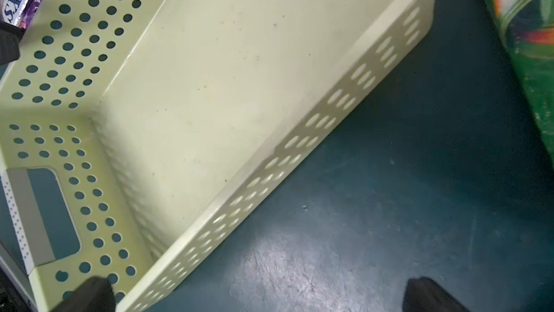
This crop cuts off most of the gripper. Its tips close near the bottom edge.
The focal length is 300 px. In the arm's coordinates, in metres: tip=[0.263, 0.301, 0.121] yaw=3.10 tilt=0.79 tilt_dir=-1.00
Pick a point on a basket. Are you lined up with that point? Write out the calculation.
Basket: at (239, 0)
Going straight down, the gripper lands at: (344, 237)
Error right in the image ~ -0.074 m
Error up in the image ~ 0.163 m
Image right, in the arm's axes = (cos(yaw), sin(yaw)) = (cos(3.10), sin(3.10)) = (-0.999, 0.042)
Image up, in the arm's axes = (-sin(yaw), cos(yaw)) = (-0.042, -0.999)
Move = error right * image right + error up * image up = -0.074 * (-0.999, 0.042) + 0.163 * (-0.042, -0.999) = (0.067, -0.166) m
New position = tip + move = (0.263, 0.301) + (0.067, -0.166) = (0.330, 0.135) m
Length of the move = sqrt(0.067**2 + (-0.166)**2) = 0.179 m
Lined up (within 0.02 m)? 0.179 >= 0.02, so no
